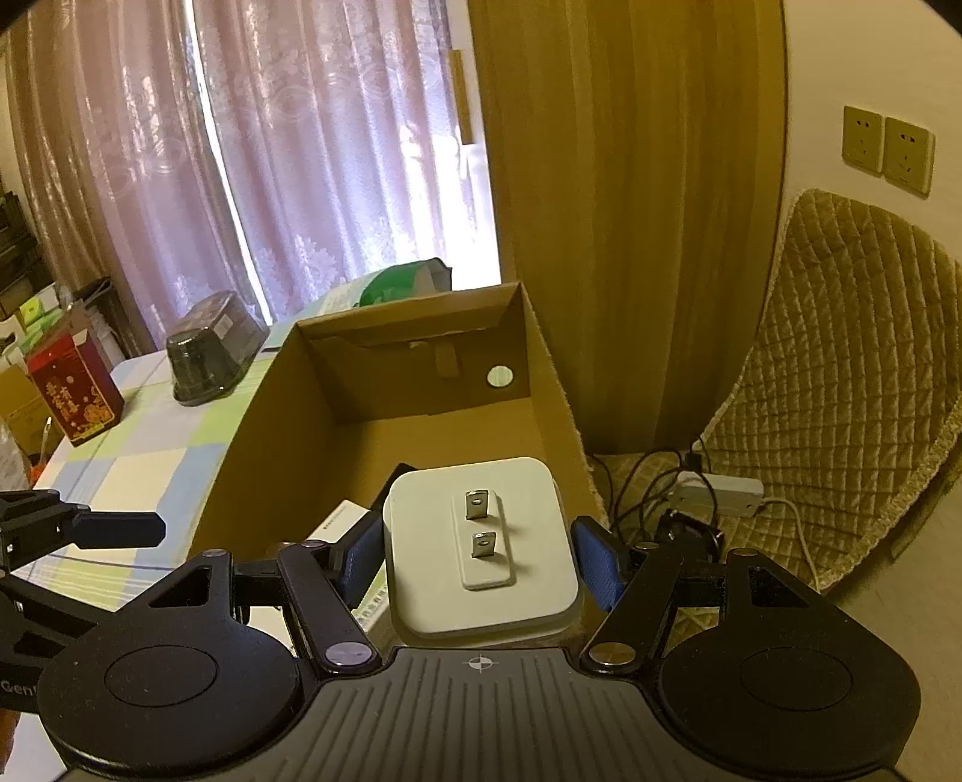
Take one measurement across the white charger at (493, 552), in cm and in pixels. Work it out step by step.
True size ≈ 5.0 cm
Edges: (386, 567), (570, 543)
Size in pixels = √((570 − 386)² + (567 − 543)²) = 186 px
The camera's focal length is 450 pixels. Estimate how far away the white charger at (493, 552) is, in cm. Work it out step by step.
Depth = focal length × true size / size in pixels = 450 × 5.0 / 186 = 12.1 cm
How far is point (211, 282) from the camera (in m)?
1.404
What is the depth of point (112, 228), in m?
1.171
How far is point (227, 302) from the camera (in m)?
0.576
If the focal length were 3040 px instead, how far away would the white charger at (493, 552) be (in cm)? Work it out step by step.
Depth = focal length × true size / size in pixels = 3040 × 5.0 / 186 = 81.7 cm
